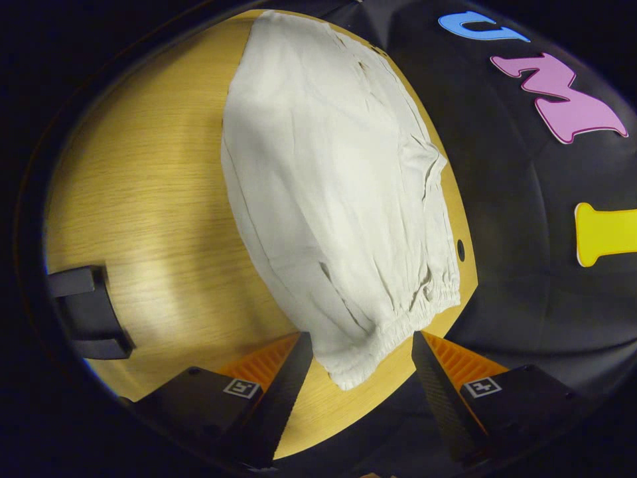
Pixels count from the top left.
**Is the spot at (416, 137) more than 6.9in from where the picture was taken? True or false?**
true

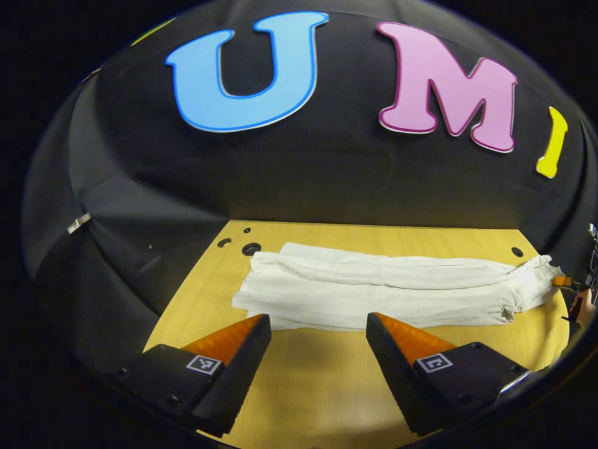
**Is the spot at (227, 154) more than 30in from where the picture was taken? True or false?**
false

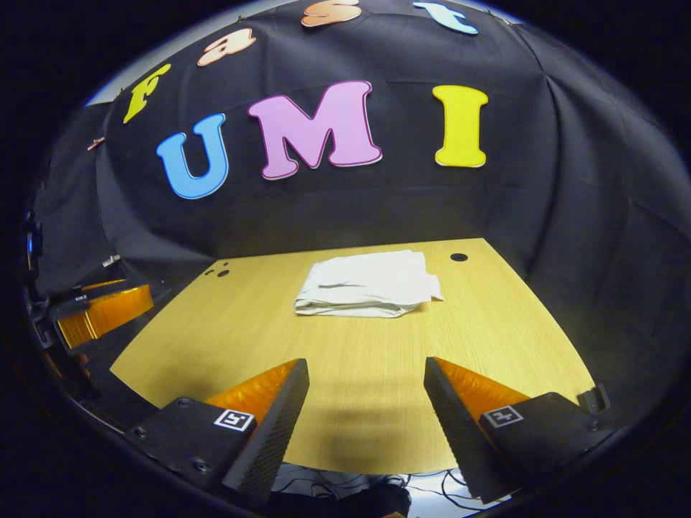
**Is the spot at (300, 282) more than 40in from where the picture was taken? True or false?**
false

